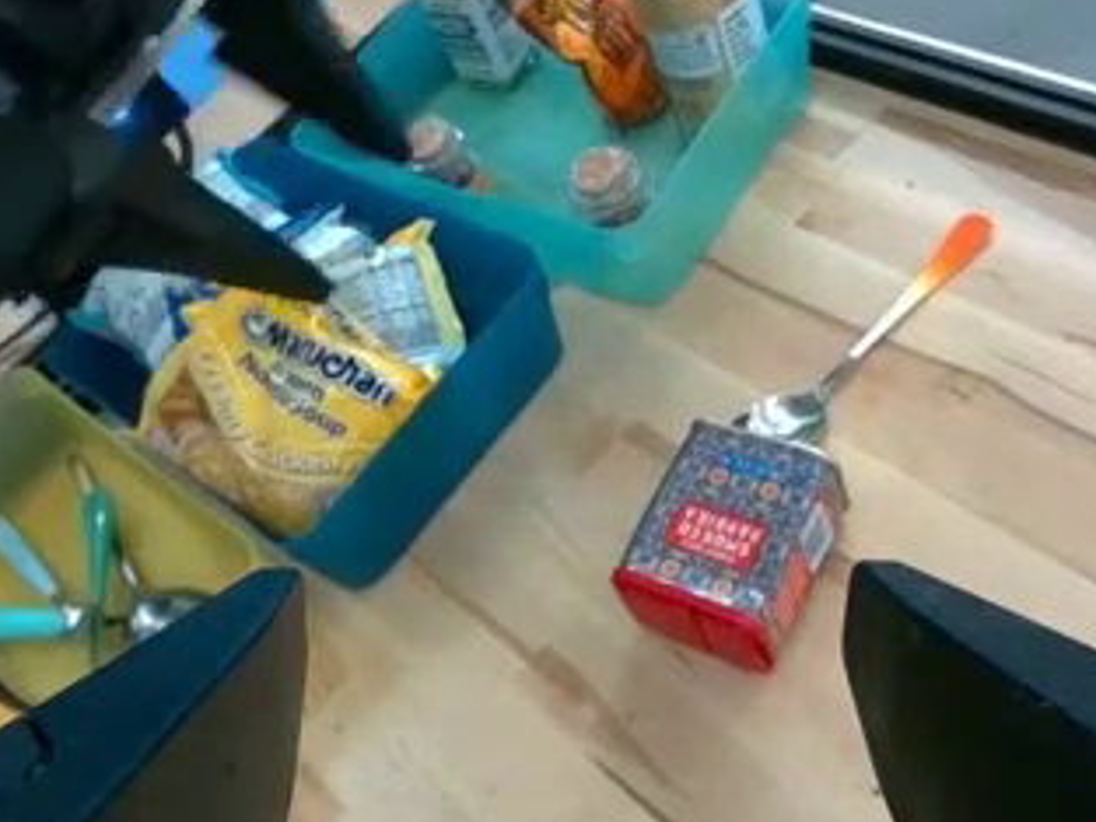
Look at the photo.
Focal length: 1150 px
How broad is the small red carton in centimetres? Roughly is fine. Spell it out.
Seven centimetres.

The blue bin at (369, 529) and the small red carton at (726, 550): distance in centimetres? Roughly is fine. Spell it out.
Seventeen centimetres.

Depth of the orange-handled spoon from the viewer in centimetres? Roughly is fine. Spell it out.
Fifty centimetres.

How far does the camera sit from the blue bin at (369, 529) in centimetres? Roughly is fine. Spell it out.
Fifty-three centimetres.

